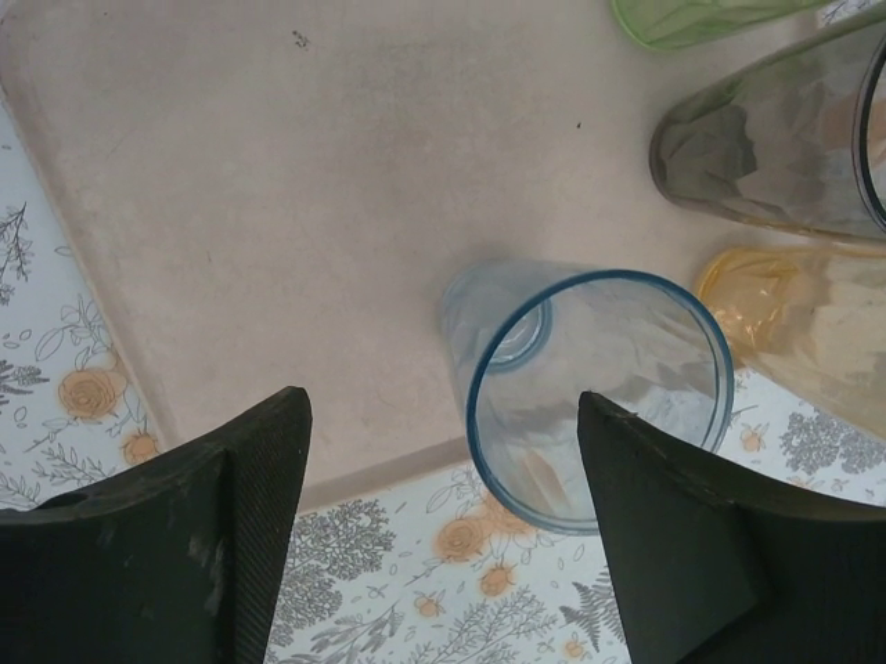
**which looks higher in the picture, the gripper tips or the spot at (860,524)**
The gripper tips.

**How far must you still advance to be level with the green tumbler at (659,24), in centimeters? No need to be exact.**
19 centimeters.

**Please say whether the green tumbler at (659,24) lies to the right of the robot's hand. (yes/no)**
Yes.

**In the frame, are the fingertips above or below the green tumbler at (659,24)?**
Below.

